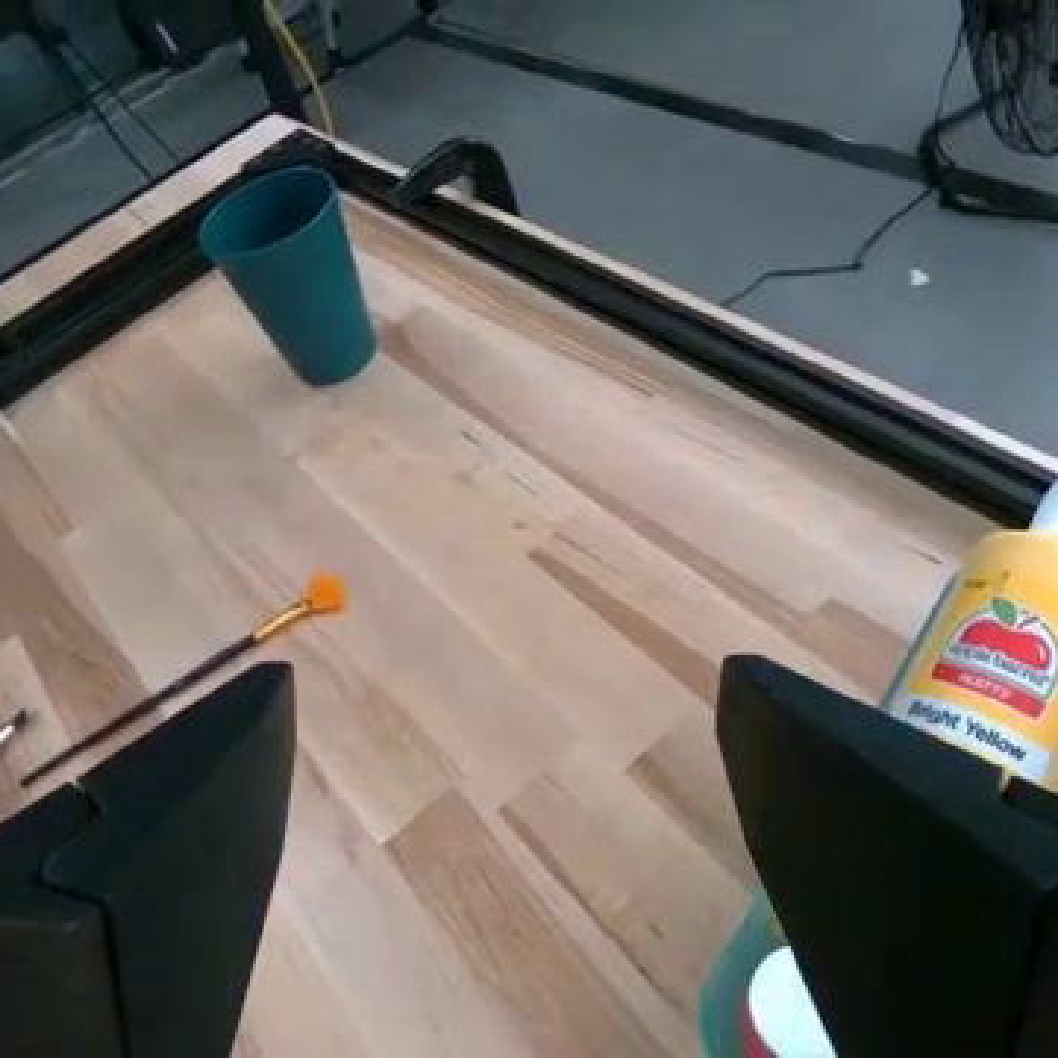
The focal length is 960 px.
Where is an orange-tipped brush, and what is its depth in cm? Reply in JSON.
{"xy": [327, 598], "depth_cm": 47.1}
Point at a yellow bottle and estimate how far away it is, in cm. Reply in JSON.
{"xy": [1044, 612], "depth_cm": 25.8}
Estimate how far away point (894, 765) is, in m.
0.08
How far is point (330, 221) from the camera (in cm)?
51.5
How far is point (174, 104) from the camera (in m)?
3.25
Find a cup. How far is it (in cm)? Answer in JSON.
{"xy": [280, 265], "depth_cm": 51.2}
